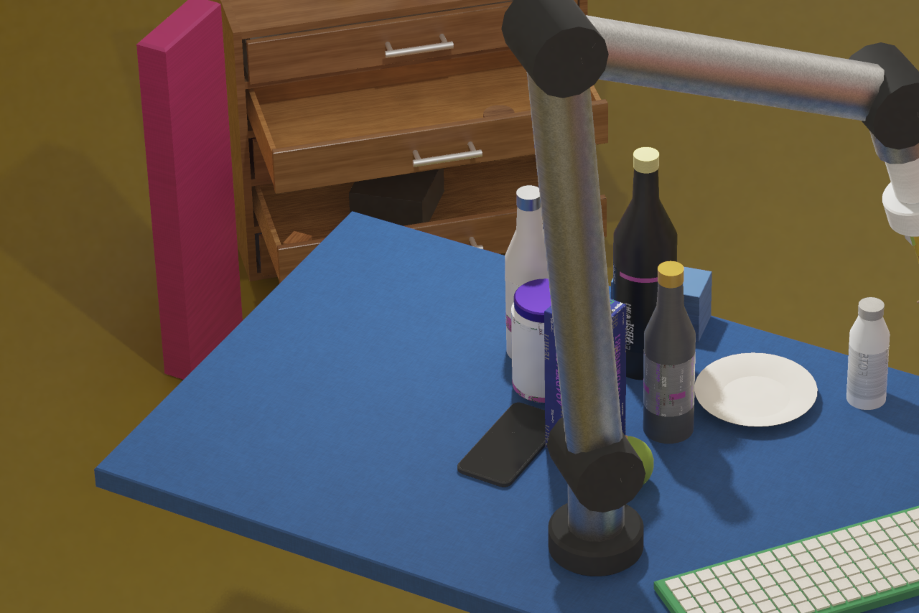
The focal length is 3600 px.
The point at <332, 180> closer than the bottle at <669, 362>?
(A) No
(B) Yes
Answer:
A
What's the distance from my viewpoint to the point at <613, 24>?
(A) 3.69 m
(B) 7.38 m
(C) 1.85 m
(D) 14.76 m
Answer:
A
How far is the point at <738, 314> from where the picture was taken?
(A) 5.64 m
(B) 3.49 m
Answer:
A
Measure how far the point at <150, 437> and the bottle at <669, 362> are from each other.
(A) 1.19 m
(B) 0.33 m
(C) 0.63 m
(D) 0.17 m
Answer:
C
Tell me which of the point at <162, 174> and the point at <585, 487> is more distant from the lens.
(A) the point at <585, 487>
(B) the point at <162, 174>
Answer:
B
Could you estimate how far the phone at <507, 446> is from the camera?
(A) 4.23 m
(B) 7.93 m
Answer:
A
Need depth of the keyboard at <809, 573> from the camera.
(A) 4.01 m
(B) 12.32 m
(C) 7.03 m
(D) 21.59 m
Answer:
A
